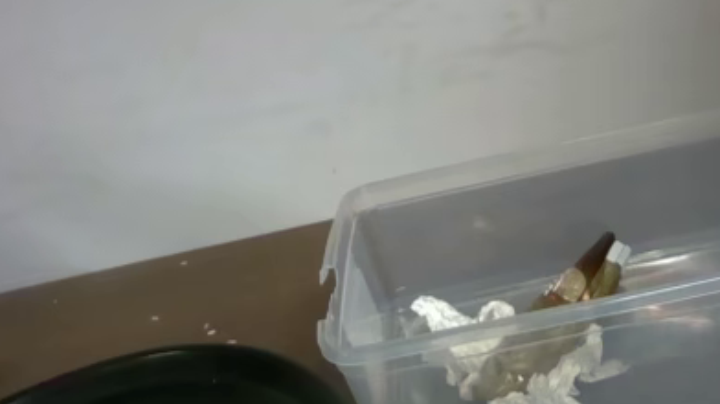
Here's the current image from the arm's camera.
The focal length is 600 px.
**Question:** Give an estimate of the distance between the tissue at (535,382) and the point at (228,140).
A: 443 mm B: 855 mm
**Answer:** A

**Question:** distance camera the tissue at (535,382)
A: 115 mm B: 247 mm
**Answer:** B

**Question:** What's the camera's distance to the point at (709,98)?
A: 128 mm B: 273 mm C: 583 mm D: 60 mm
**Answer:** C

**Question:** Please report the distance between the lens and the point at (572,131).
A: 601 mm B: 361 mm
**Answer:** A

